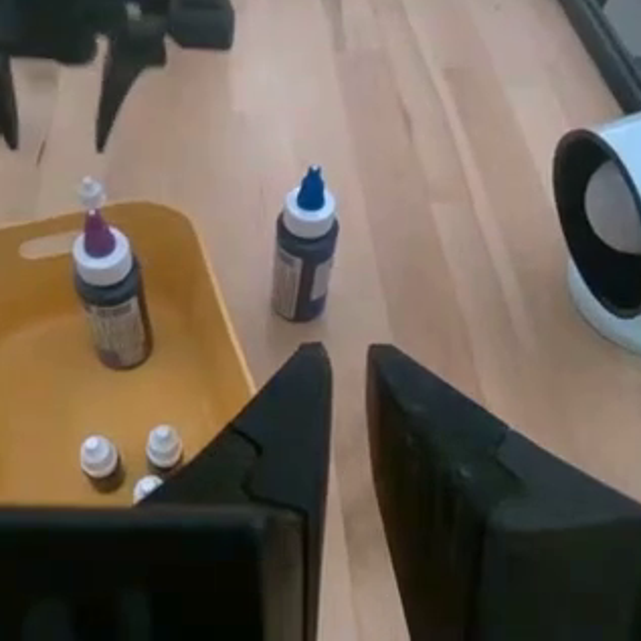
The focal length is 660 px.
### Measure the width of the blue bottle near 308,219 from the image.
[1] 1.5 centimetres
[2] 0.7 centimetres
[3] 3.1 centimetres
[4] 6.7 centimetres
[3]

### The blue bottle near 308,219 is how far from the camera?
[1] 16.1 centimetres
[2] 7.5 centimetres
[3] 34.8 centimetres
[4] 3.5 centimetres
[3]

